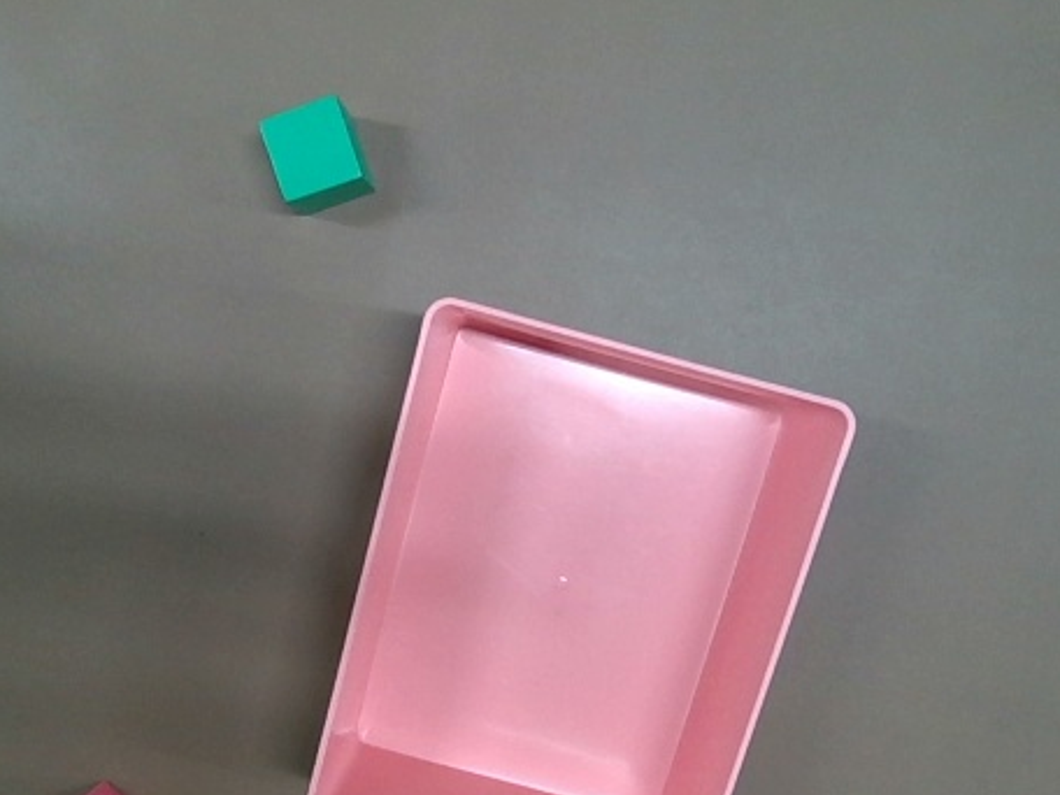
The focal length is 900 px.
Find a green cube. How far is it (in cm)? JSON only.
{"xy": [317, 152], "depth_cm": 52.3}
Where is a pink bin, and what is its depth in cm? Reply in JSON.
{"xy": [791, 575], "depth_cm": 51.3}
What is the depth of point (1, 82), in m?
0.57
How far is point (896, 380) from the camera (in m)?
0.57
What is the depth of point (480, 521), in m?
0.61
